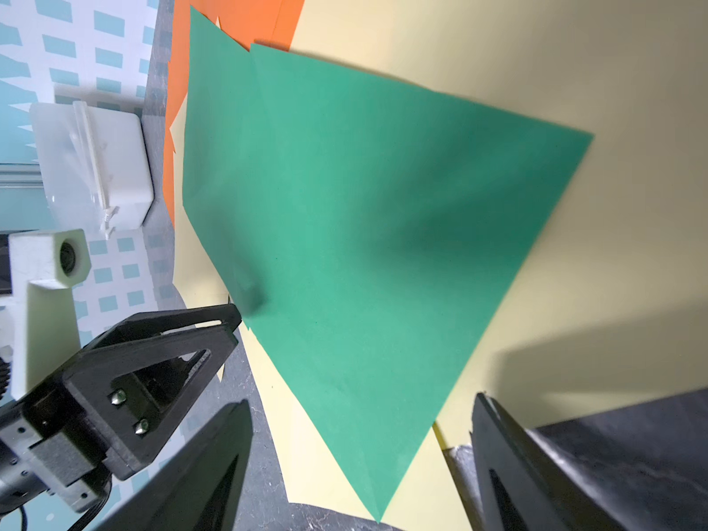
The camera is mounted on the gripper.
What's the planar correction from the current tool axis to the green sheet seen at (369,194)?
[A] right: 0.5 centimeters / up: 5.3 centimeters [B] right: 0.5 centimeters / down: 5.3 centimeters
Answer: A
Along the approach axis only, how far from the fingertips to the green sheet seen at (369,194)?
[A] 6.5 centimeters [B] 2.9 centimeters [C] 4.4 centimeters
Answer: A
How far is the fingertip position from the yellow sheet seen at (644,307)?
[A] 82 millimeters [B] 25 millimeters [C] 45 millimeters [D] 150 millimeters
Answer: A
